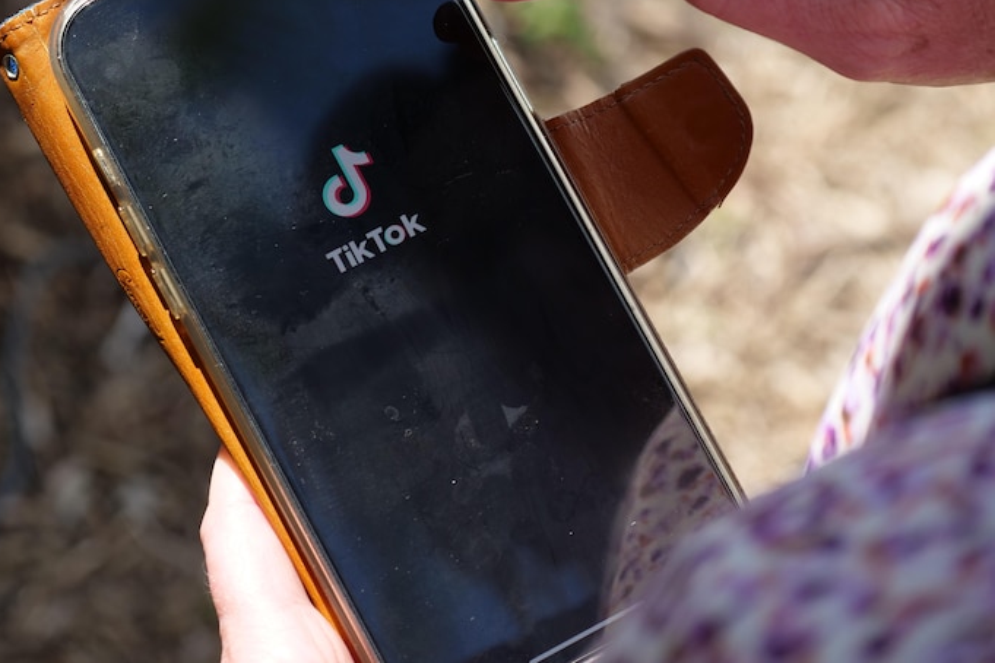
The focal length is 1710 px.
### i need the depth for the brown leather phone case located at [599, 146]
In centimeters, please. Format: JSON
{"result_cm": 32.8}

